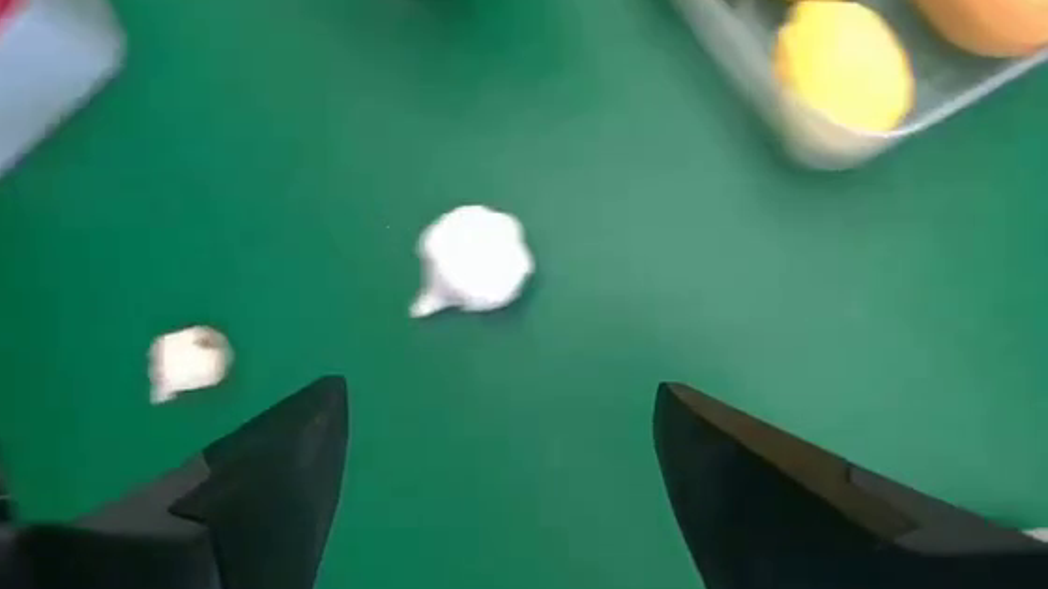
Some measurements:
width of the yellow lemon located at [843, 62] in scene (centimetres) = 6.2
